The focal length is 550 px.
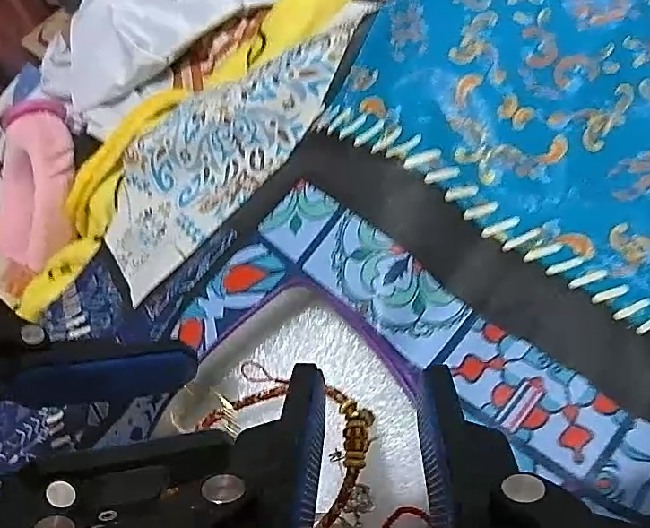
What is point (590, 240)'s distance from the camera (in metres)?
0.188

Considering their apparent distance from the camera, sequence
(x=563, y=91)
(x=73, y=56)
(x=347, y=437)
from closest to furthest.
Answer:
(x=347, y=437) < (x=563, y=91) < (x=73, y=56)

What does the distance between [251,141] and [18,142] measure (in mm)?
466

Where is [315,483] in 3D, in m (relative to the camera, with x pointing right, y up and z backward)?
(-0.002, -0.040, -0.096)

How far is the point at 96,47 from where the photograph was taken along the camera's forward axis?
648mm

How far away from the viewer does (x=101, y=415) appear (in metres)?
0.237

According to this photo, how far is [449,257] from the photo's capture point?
20.4 centimetres

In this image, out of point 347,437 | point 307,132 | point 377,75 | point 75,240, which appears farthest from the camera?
point 75,240

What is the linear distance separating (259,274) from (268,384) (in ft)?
0.187

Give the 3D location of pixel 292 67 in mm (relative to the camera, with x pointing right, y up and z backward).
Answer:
(-17, 100, -270)

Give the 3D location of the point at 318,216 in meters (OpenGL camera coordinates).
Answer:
(-0.003, 0.019, -0.220)

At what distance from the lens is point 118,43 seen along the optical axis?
626mm

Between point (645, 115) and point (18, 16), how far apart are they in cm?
170.2

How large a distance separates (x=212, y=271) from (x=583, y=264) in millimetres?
150

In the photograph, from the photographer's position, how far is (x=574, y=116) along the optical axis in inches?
8.16

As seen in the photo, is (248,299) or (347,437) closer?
(347,437)

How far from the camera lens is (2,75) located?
142.1 centimetres

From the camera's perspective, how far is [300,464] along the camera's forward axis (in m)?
0.088

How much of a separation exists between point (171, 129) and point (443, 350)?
20.5cm

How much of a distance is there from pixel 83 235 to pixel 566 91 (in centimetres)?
50.8

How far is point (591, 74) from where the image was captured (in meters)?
0.208

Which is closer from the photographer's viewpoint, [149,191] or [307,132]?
[307,132]

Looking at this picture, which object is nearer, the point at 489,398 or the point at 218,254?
the point at 489,398
